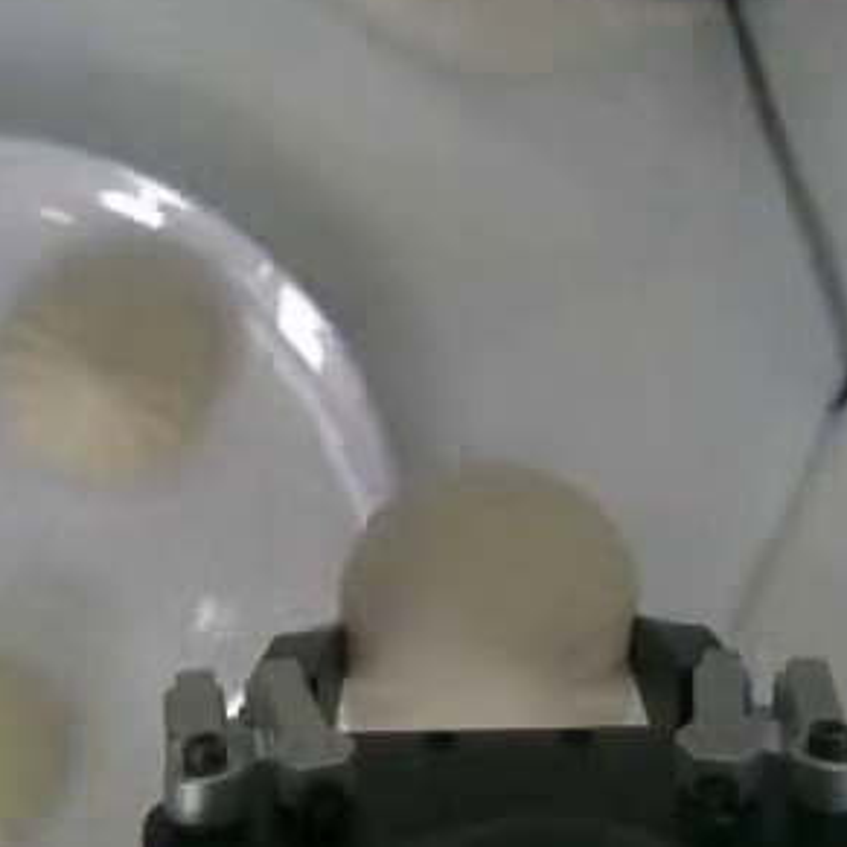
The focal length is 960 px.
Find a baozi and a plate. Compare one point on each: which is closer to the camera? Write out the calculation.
Baozi: at (487, 592), depth: about 23.1 cm
Plate: at (301, 353), depth: about 39.6 cm
Comparison: 23.1 < 39.6
Closer: baozi
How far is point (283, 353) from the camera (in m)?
0.396
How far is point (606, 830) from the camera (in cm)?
13.8
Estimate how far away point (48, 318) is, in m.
0.370
